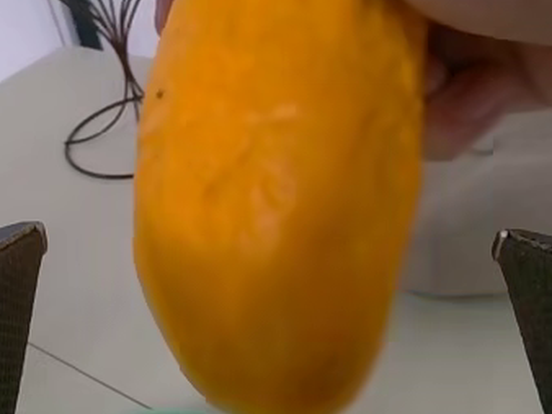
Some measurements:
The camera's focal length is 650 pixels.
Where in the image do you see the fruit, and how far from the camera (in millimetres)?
x=278, y=180, 91 mm
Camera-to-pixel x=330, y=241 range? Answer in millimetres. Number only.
93
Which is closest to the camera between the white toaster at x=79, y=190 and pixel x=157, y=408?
Not in the image.
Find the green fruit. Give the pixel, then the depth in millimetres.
No green fruit visible.
